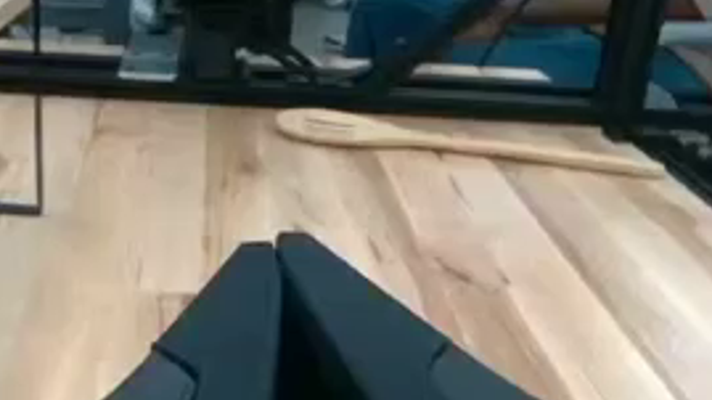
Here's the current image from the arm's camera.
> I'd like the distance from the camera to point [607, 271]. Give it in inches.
24.3 inches
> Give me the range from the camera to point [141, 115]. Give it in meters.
0.799 meters
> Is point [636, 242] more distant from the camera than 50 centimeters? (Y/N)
Y
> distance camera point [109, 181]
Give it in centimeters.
64.6 centimeters
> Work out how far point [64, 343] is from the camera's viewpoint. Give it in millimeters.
450 millimeters
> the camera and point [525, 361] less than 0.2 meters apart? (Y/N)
N
